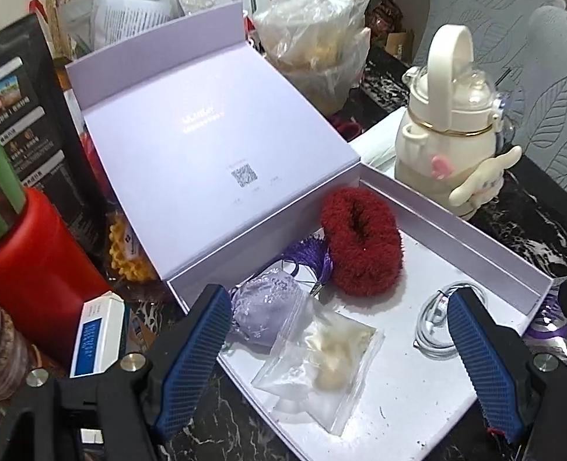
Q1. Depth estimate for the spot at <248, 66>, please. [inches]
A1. 15.1

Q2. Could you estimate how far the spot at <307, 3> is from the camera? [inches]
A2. 15.4

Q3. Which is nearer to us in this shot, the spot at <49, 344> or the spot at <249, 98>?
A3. spot at <49, 344>

